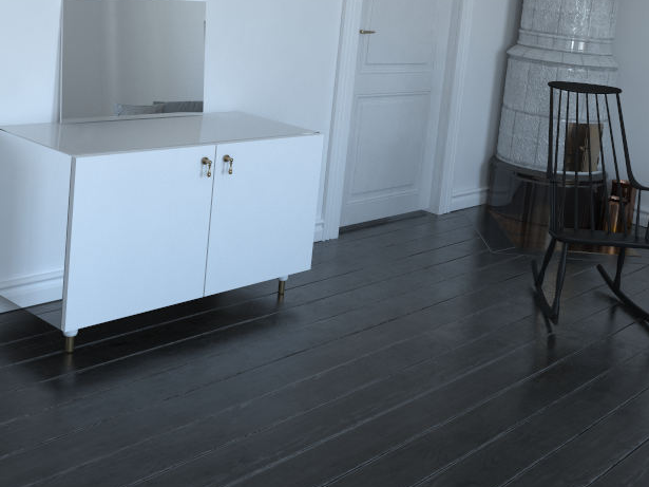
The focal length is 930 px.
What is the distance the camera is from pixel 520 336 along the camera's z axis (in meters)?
3.99

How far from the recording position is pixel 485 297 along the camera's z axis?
174 inches

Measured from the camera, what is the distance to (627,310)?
14.5 ft

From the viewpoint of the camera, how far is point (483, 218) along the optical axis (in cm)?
583

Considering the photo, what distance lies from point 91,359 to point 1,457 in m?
0.67

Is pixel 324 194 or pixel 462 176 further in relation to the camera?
pixel 462 176

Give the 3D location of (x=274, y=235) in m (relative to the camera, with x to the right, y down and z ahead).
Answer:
(-0.21, -0.04, 3.99)

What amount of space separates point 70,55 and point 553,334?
2305mm

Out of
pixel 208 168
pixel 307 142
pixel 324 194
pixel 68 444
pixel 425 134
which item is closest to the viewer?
pixel 68 444

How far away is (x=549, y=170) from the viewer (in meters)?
4.41

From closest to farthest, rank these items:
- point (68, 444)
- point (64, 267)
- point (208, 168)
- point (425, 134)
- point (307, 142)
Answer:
point (68, 444) → point (64, 267) → point (208, 168) → point (307, 142) → point (425, 134)

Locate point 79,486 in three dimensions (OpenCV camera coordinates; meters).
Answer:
(-0.65, 0.64, 2.71)

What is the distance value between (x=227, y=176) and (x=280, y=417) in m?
1.01

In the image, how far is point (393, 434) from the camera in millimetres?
3100

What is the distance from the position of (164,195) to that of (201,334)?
23.1 inches

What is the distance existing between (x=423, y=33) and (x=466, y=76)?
0.50 metres

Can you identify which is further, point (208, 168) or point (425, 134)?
point (425, 134)

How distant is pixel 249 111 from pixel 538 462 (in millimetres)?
2199

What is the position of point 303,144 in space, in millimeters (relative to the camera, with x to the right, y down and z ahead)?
(-91, -420, 3959)

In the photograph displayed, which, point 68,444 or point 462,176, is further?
point 462,176

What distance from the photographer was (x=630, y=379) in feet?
12.0

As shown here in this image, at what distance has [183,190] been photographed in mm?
3555

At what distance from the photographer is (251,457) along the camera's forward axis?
2.91 metres
